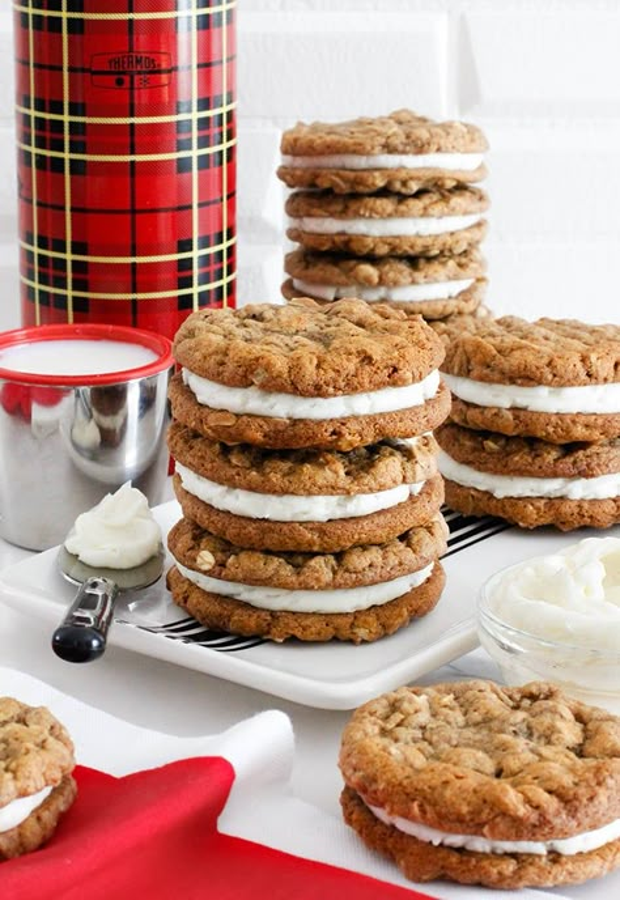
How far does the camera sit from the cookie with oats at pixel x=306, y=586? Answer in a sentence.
It's about 70.9 centimeters away.
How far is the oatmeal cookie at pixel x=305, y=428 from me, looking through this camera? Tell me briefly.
About 69.9 centimeters.
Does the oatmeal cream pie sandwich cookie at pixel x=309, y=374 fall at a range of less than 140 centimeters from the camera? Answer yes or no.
yes
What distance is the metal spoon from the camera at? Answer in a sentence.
It's roughly 71.0 centimeters from the lens.
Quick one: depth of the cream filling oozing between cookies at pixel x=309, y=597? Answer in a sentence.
The depth is 71.6 centimeters.
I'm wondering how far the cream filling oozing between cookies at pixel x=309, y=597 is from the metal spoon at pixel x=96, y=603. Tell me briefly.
6.1 centimeters or so.
